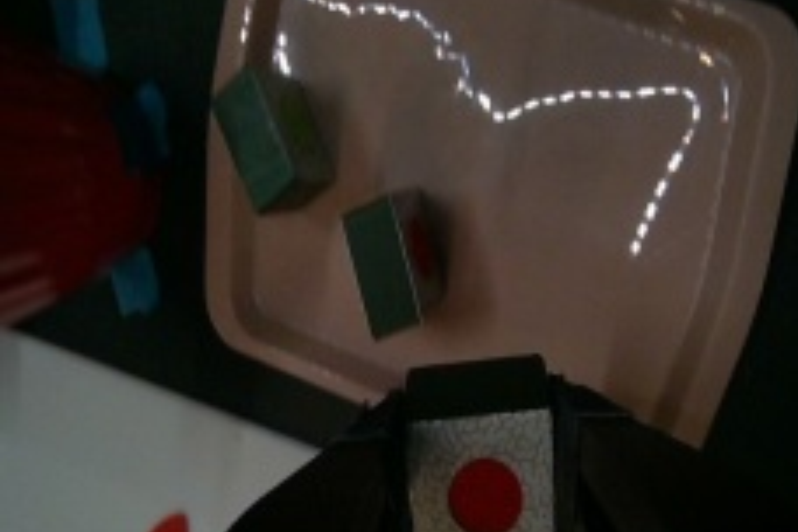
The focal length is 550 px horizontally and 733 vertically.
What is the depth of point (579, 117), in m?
0.209
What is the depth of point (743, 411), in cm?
21.6
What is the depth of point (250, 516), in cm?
8.7
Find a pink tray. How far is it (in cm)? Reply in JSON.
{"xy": [526, 43], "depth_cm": 20.8}
